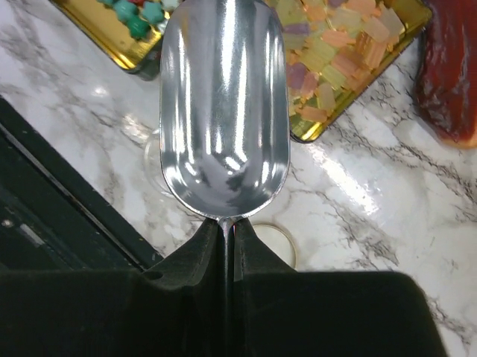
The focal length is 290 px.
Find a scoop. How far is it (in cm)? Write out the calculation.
Pixel: (224, 128)
Edges: (163, 173), (287, 170)
Apparent span = √((287 − 163)² + (173 − 170)²) = 124 px
Real span ≈ 5.3 cm
Depth = focal length × real span / apparent span = 290 × 5.3 / 124 = 12.4 cm
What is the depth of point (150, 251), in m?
0.368
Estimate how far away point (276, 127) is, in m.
0.131
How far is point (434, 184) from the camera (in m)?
0.336
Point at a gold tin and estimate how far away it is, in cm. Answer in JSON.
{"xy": [413, 13], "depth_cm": 27.8}
